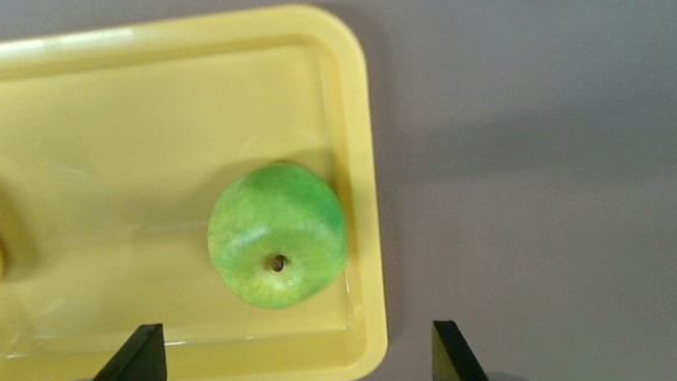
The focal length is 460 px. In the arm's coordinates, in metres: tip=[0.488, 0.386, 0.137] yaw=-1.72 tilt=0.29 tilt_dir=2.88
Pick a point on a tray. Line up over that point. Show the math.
Tray: pixel (100, 141)
Where the gripper would land: (311, 224)
Offset right in the picture ≈ -0.135 m
Offset up in the picture ≈ 0.024 m
Picture right, in the arm's axes = (cos(yaw), sin(yaw)) = (cos(-1.72), sin(-1.72)) = (-0.149, -0.989)
Picture up, in the arm's axes = (-sin(yaw), cos(yaw)) = (0.989, -0.149)
Move = offset right · picture right + offset up · picture up = -0.135 · (-0.149, -0.989) + 0.024 · (0.989, -0.149) = (0.044, 0.130) m
New position = tip + move = (0.488, 0.386) + (0.044, 0.130) = (0.532, 0.516) m
Distance to move = √(0.044² + 0.130²) = 0.137 m
Lined up to begin with (within 0.02 m)? 0.137 ≥ 0.02, so no
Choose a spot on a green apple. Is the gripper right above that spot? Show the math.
Green apple: pixel (277, 243)
Where the gripper would land: (311, 224)
Offset right in the picture ≈ -0.017 m
Offset up in the picture ≈ -0.008 m
Picture right, in the arm's axes = (cos(yaw), sin(yaw)) = (cos(-1.72), sin(-1.72)) = (-0.149, -0.989)
Picture up, in the arm's axes = (-sin(yaw), cos(yaw)) = (0.989, -0.149)
Move = offset right · picture right + offset up · picture up = -0.017 · (-0.149, -0.989) + (-0.008) · (0.989, -0.149) = (-0.005, 0.018) m
New position = tip + move = (0.488, 0.386) + (-0.005, 0.018) = (0.483, 0.404) m
Distance to move = √((-0.005)² + 0.018²) = 0.019 m
Lined up (within 0.02 m)? 0.019 < 0.02, so yes
